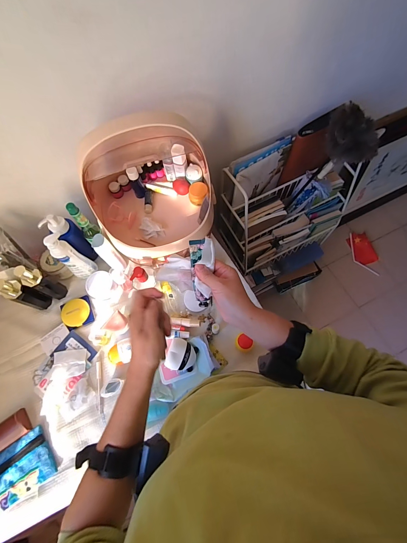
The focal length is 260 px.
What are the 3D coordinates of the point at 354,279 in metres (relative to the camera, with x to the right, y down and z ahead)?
(0.885, 0.048, 1.505)

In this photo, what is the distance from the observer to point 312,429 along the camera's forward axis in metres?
0.257

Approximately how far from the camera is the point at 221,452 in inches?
10.36

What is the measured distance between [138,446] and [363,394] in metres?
0.320

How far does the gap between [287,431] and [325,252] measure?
152.5 cm

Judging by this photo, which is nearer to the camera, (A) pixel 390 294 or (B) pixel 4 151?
(B) pixel 4 151

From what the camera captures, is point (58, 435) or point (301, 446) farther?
point (58, 435)

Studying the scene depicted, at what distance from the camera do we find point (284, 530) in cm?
18.5

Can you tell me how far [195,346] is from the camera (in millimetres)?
677

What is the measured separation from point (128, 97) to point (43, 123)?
18.4 cm

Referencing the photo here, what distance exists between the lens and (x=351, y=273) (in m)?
1.514

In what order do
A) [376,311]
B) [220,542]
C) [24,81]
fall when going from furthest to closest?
1. [376,311]
2. [24,81]
3. [220,542]

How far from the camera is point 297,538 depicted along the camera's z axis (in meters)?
0.179

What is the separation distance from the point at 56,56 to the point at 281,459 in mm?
684

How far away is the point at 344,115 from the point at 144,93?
1.752 ft

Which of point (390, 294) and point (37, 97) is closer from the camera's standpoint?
point (37, 97)

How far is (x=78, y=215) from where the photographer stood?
24.43 inches

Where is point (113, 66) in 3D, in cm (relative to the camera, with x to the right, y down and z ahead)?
(-17.5, -39.9, 50.0)

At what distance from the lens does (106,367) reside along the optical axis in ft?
2.214

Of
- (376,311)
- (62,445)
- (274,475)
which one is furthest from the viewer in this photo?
(376,311)

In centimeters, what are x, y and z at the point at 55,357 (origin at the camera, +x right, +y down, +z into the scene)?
(-39.7, 22.9, 68.8)

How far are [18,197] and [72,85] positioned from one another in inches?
12.06

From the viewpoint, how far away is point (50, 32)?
431 mm
